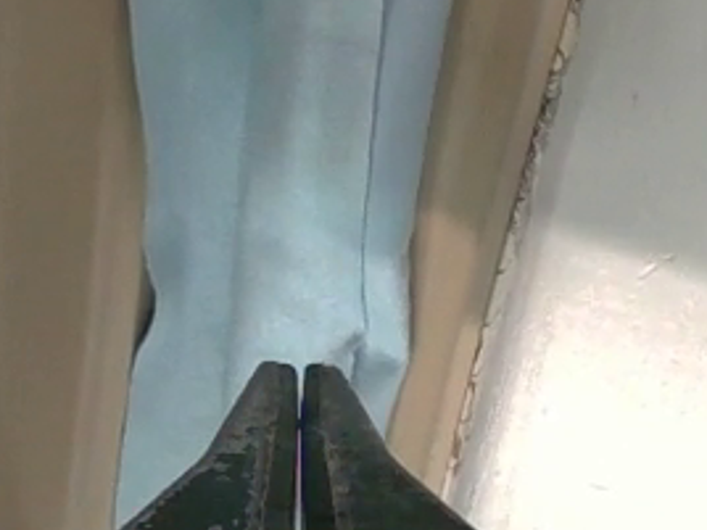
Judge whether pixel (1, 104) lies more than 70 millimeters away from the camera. Yes
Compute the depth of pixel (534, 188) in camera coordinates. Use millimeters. 168
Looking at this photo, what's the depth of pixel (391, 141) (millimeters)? 156
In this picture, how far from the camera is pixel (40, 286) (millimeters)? 135
